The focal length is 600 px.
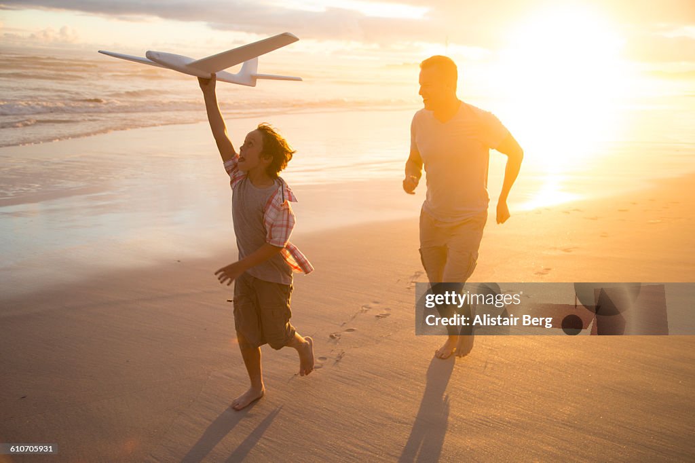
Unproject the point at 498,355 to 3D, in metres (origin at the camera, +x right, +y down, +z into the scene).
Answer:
(1.02, 0.83, 4.04)

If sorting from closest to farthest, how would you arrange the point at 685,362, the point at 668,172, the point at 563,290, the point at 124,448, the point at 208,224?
1. the point at 124,448
2. the point at 685,362
3. the point at 563,290
4. the point at 208,224
5. the point at 668,172

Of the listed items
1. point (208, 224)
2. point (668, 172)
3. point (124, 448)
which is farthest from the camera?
point (668, 172)

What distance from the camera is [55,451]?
119 inches

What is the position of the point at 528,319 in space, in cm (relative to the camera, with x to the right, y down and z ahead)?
(137, 67, 455)

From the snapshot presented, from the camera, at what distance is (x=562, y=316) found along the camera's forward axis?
4602 mm

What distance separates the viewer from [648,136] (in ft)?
54.3

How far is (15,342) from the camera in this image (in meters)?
4.14

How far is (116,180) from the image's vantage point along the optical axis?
973 centimetres

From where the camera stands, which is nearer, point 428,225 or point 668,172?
point 428,225

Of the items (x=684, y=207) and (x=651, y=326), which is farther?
(x=684, y=207)

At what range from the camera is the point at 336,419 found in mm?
3307

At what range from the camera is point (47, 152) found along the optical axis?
486 inches

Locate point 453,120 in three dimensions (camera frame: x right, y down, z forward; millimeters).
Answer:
(676, -710, 3850)

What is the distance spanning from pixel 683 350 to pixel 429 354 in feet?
5.54

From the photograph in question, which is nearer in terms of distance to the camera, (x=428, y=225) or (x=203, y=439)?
(x=203, y=439)

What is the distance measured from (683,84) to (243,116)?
1808 inches

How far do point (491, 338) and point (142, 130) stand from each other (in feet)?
47.0

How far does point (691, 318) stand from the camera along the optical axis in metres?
4.50

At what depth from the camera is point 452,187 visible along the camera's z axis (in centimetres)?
391

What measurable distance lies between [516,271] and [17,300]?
14.2 feet

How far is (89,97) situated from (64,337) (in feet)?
69.9

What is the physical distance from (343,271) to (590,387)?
269cm
